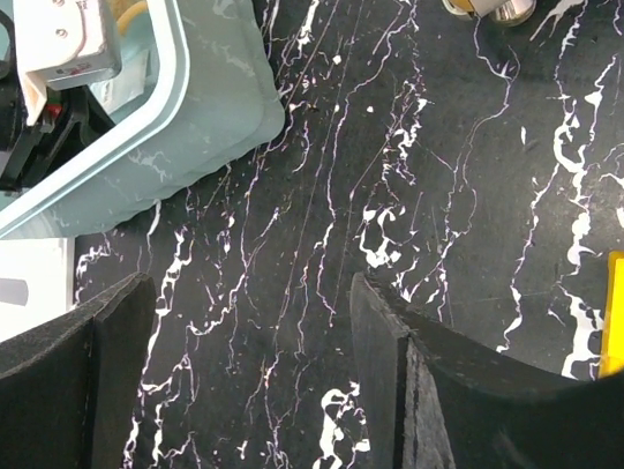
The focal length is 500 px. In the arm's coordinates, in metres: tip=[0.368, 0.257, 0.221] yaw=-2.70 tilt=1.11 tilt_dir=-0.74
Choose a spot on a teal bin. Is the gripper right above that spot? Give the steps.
Teal bin: pixel (208, 112)
Where the gripper would land: (456, 278)
Error right in the picture ≈ -0.113 m
Error up in the picture ≈ 0.101 m
Picture right, in the arm's axes = (cos(yaw), sin(yaw)) = (cos(-2.70), sin(-2.70)) = (-0.904, -0.427)
Picture up, in the arm's axes = (-sin(yaw), cos(yaw)) = (0.427, -0.904)
Move = error right × picture right + error up × picture up = -0.113 × (-0.904, -0.427) + 0.101 × (0.427, -0.904) = (0.145, -0.043) m
Goal = tip + move = (0.368, 0.257) + (0.145, -0.043) = (0.513, 0.214) m
Distance to move = √(0.145² + (-0.043)²) = 0.151 m
Lined up (within 0.02 m)? 0.151 ≥ 0.02, so no
